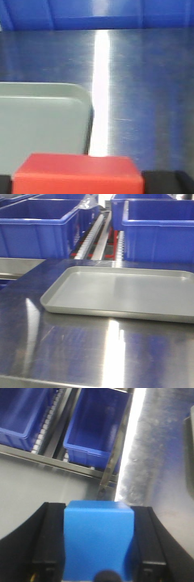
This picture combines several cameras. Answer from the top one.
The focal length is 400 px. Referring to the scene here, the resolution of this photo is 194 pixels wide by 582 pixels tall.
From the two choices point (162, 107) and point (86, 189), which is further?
point (162, 107)

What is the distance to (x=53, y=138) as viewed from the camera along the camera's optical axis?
1.405 ft

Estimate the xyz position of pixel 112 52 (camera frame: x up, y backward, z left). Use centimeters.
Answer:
(6.1, -54.4, -2.1)

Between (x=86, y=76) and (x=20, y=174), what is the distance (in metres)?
0.413

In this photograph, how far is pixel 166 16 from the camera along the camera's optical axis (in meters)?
0.572

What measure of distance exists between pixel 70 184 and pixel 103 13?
496mm

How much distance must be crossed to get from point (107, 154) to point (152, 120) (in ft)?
0.214

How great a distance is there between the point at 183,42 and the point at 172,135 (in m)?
0.173

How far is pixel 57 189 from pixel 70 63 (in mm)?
441

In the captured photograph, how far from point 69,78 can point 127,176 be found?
414mm

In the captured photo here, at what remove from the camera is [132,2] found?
1.824ft

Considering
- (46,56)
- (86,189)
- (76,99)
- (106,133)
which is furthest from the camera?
(46,56)

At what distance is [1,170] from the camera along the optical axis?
40.4cm

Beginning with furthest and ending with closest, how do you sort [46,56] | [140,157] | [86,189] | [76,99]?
[46,56], [76,99], [140,157], [86,189]

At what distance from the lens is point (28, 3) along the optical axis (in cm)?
56.9

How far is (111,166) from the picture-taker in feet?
0.365

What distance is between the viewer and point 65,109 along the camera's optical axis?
1.507ft

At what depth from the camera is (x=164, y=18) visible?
577 mm

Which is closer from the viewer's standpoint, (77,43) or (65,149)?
(65,149)

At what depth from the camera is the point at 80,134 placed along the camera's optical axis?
0.428m

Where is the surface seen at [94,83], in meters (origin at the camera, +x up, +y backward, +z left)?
(0.017, -0.498, 0.004)

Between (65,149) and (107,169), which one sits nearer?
(107,169)

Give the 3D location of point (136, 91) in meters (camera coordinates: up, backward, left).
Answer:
(0.006, -0.477, -0.047)
